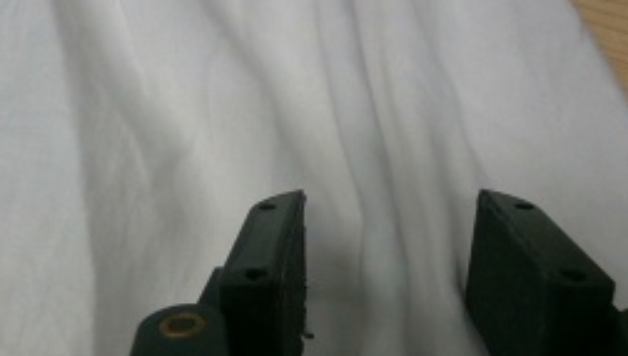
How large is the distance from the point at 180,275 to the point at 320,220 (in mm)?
30

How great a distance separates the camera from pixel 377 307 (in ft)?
0.31

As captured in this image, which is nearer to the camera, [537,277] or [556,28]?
[537,277]

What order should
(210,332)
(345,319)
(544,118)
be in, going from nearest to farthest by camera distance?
(210,332) < (345,319) < (544,118)

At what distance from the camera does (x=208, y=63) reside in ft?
0.48

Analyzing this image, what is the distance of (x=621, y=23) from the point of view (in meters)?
0.14

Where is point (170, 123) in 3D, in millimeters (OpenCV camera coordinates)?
(-35, -13, 135)

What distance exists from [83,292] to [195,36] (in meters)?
0.08

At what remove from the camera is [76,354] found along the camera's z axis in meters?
0.10

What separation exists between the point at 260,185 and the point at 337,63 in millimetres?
42

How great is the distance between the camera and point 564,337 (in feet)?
0.22

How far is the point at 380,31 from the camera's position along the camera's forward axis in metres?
0.15

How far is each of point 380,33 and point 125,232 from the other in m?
0.09

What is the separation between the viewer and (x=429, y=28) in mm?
150

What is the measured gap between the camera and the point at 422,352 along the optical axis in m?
0.09

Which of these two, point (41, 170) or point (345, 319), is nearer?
point (345, 319)

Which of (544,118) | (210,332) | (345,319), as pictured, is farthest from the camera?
(544,118)

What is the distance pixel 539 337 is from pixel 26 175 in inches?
4.64

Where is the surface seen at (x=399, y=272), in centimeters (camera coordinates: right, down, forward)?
(1.5, 1.7, 9.6)

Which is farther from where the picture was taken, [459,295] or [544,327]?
[459,295]

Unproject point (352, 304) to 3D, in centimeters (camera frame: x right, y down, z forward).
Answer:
(0.7, 2.3, 9.5)

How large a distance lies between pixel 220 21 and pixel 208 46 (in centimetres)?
1.2

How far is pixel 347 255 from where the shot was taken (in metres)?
0.10
